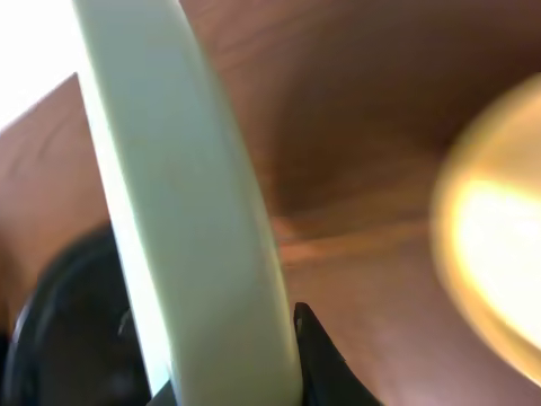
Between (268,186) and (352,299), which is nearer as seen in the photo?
(352,299)

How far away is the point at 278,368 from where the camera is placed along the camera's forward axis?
0.210ft

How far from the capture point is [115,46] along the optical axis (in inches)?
2.75

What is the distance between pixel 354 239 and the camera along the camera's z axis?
0.893 feet

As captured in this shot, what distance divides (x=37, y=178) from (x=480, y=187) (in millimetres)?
547

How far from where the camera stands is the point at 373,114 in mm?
283

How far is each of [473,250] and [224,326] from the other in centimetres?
21.3

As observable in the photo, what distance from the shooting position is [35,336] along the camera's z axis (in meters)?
0.43

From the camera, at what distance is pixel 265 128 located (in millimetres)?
331

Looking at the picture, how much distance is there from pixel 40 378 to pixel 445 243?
18.29 inches

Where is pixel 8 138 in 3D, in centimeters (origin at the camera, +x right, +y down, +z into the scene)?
(-43.9, -10.9, 58.3)

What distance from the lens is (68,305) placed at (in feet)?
1.37

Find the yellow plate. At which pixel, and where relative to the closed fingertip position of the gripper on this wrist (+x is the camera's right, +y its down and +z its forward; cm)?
(535, 248), offset (15.6, -0.9, 12.0)

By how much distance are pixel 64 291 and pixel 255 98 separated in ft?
1.04

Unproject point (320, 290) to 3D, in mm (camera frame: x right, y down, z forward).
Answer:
(37, 66, 277)

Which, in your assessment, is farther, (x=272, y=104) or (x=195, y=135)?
(x=272, y=104)

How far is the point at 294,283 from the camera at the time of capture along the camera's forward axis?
0.947 feet

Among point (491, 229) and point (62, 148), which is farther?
point (62, 148)

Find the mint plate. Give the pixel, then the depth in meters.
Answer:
(185, 214), 0.064 meters
